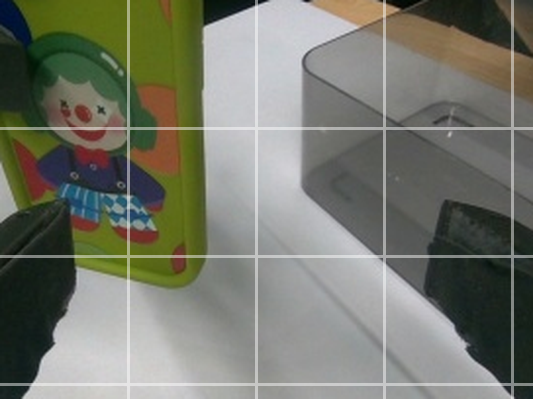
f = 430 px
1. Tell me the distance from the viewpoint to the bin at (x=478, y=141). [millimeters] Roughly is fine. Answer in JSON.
{"estimate_mm": 343}
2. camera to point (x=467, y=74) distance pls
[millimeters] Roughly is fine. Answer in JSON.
{"estimate_mm": 363}
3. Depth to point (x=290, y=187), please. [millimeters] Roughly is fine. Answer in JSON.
{"estimate_mm": 319}
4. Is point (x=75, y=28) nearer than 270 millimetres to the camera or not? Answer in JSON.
{"estimate": true}
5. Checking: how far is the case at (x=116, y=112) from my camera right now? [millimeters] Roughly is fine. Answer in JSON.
{"estimate_mm": 122}
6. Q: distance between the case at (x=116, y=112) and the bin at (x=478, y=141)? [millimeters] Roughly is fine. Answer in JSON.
{"estimate_mm": 300}
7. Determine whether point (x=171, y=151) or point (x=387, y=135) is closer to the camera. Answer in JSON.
{"estimate": "point (x=171, y=151)"}
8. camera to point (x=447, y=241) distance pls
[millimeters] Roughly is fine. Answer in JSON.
{"estimate_mm": 91}
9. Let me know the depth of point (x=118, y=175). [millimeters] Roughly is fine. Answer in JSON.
{"estimate_mm": 137}
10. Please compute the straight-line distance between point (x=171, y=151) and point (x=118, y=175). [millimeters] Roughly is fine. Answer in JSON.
{"estimate_mm": 23}
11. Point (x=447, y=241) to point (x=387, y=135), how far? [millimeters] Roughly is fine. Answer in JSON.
{"estimate_mm": 132}
